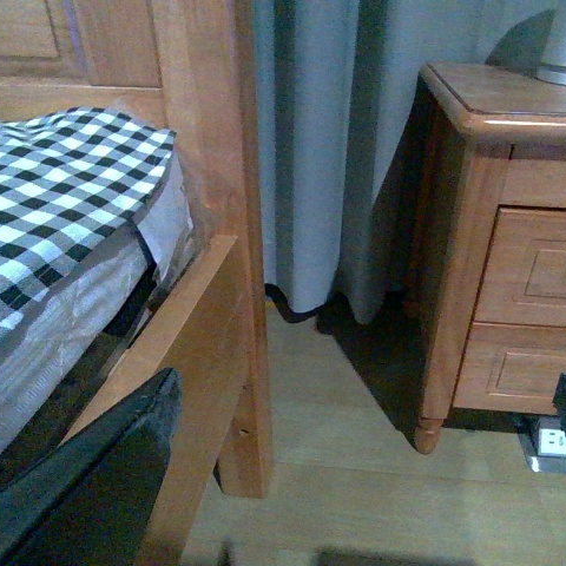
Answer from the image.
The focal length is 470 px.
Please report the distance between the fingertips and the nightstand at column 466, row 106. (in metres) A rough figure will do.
0.40 metres
